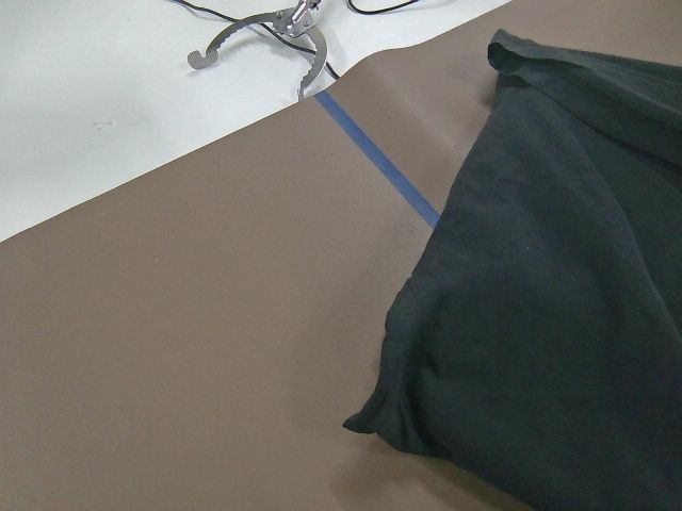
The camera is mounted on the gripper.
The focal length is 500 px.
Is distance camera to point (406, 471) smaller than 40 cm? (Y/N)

Y

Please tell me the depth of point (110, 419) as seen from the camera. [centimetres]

26.6 cm

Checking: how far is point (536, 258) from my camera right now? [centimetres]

28.4 cm

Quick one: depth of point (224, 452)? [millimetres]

255 mm

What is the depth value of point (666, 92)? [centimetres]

36.4 cm

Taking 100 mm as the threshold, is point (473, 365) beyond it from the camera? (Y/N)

Y

